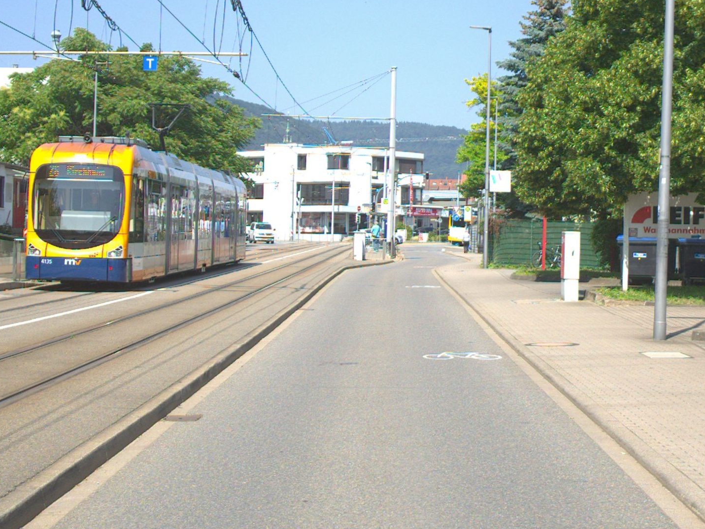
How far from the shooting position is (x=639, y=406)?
14097 millimetres

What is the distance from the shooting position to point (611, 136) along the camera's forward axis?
3559cm

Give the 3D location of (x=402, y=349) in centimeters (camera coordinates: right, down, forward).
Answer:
(64, 108, 2150)

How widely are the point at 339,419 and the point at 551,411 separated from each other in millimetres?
1842

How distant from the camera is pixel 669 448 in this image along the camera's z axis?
452 inches

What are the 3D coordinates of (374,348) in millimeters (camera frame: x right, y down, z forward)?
(287, 1079, 21768)

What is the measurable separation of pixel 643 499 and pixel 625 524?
85 centimetres

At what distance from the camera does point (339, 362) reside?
19800mm

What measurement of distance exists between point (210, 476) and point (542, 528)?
2594 mm

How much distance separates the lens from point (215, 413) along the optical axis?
46.5 ft

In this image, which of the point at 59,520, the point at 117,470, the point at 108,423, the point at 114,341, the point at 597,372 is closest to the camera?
the point at 59,520

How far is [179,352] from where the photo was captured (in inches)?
745

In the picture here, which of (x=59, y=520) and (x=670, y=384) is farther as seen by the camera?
(x=670, y=384)

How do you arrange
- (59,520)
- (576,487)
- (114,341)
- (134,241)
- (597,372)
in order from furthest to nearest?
(134,241) > (114,341) > (597,372) > (576,487) > (59,520)

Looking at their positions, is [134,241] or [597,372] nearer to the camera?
[597,372]

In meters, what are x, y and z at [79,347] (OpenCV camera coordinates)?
(-3.09, 0.93, 19.18)

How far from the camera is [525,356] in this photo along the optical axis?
20594mm

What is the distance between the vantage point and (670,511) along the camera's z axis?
9008mm

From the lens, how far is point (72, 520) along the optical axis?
893cm

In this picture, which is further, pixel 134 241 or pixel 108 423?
pixel 134 241

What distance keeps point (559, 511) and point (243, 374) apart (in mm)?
9066

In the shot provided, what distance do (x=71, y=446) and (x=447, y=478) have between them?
241 centimetres

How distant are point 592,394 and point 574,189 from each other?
106 feet
